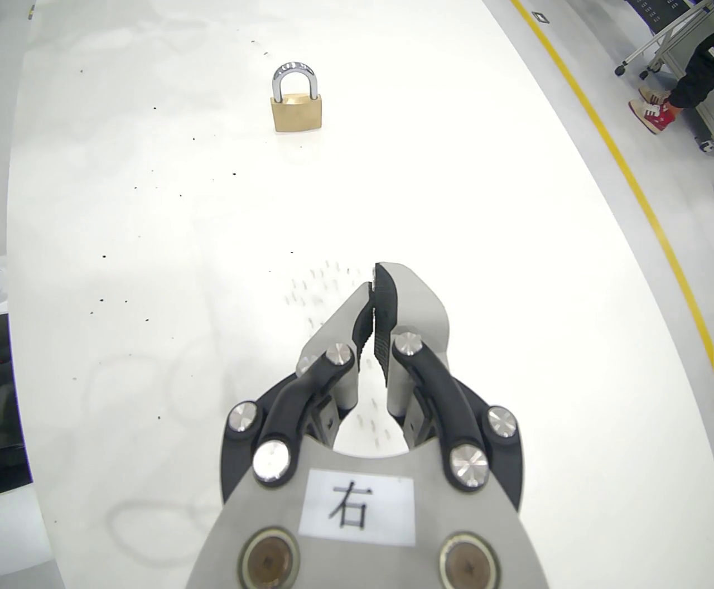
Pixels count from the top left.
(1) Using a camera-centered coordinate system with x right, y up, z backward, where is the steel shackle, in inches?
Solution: -2.2, 6.5, -7.7
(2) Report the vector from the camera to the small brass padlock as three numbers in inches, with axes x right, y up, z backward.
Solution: -2.6, 6.0, -9.1
